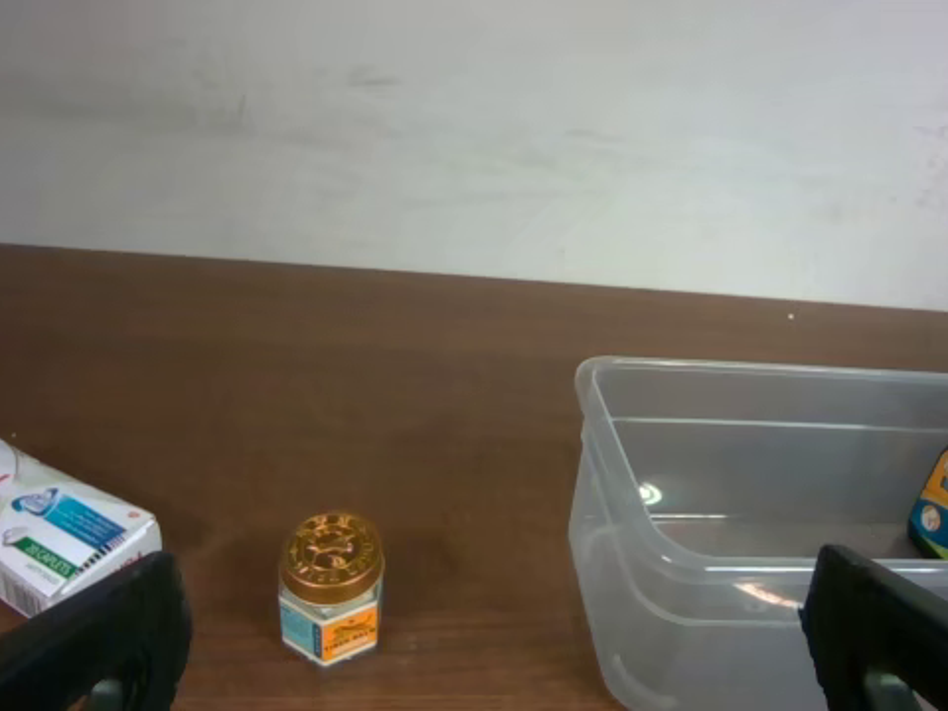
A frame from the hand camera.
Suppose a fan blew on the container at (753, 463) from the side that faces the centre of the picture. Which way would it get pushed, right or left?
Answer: right
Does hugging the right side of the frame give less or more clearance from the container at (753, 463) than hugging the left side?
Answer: less
